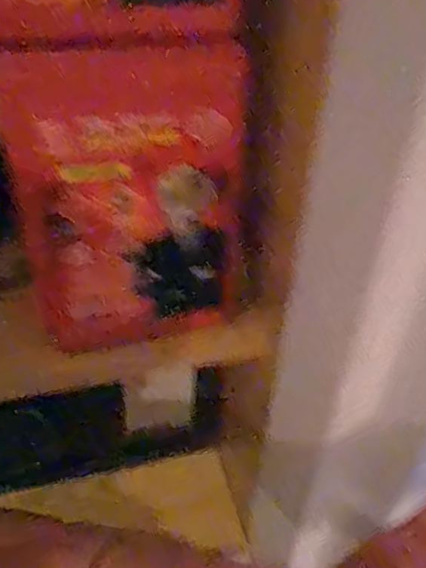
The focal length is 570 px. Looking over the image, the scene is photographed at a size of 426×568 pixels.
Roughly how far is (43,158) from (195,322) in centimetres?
15.2

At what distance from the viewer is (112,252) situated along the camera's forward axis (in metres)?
0.37

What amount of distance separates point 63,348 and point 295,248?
175 mm

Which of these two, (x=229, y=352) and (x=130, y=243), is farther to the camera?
(x=229, y=352)

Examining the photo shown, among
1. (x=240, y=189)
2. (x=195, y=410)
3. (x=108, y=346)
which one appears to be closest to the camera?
(x=240, y=189)

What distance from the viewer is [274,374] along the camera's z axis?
1.448 feet

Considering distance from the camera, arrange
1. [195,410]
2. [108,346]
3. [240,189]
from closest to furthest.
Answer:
[240,189] → [108,346] → [195,410]

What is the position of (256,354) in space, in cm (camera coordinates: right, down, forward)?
(3.3, 5.3, 43.0)

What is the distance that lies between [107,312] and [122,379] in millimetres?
56

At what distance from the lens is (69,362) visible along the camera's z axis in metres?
0.41

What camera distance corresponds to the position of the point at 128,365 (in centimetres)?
41.4

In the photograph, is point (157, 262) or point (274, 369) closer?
point (157, 262)

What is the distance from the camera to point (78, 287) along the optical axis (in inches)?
15.09

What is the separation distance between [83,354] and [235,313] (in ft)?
0.36

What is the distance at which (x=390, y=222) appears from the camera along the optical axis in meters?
0.25

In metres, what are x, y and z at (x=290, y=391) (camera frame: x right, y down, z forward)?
(0.061, 0.084, 0.448)

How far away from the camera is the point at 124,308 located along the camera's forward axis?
0.39 meters

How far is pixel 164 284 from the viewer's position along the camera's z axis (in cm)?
38.8

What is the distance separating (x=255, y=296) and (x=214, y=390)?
3.37 inches

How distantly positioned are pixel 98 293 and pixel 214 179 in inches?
4.39

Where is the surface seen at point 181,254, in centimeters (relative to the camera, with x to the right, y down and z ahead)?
(-2.1, -1.9, 37.7)

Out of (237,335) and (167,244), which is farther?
(237,335)

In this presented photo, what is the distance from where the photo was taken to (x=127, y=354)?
1.343 ft
